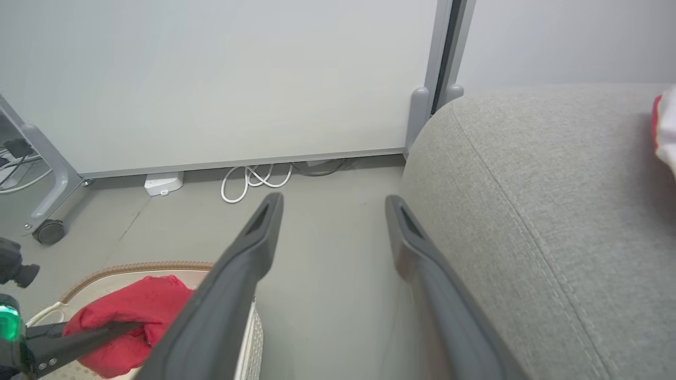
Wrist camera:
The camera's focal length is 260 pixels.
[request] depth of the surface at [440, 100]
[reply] Approximately 61.4 centimetres.
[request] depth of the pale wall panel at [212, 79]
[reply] Approximately 54.7 centimetres.
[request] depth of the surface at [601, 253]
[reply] Approximately 14.6 centimetres.
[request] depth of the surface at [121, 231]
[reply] Approximately 64.0 centimetres.
